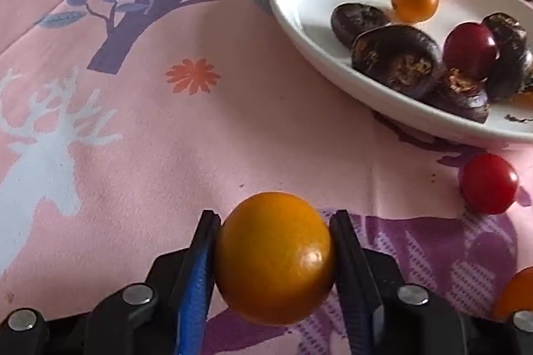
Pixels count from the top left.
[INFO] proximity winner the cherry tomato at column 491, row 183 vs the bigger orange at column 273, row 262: the bigger orange
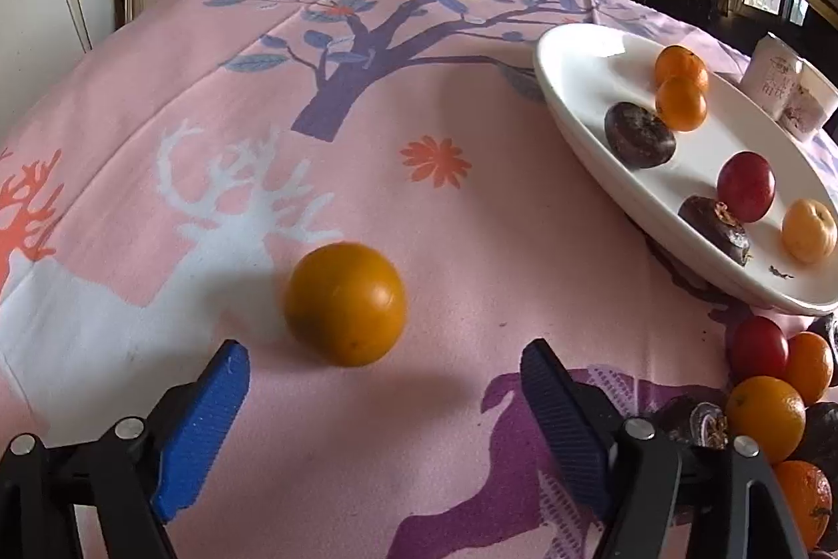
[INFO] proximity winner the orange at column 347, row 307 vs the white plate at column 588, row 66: the orange
